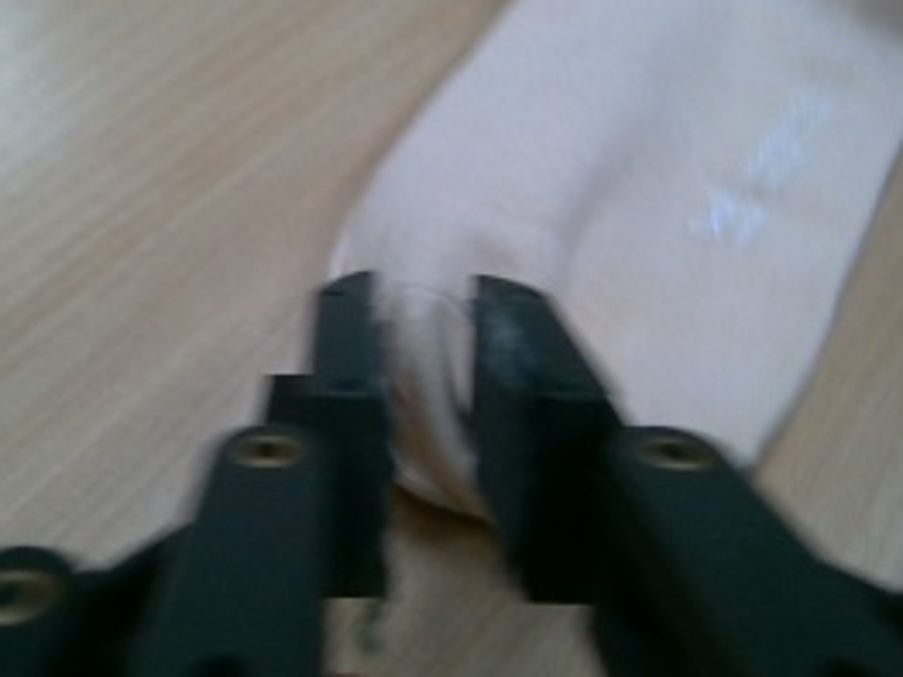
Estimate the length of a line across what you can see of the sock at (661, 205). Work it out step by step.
Physical size ≈ 8.4 cm
Endpoints: (439, 90), (835, 296)
Apparent size = sqrt((835 - 439)^2 + (296 - 90)^2) = 446 px
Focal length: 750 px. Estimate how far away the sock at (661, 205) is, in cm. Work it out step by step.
Distance from the camera = focal length * physical size / apparent size = 750 * 8.4 / 446 = 14.1 cm
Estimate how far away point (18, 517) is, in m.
0.11
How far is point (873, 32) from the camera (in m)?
0.17
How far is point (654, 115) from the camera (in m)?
0.15
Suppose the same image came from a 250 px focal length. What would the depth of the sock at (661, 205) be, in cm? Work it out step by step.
Distance from the camera = focal length * physical size / apparent size = 250 * 8.4 / 446 = 4.7 cm
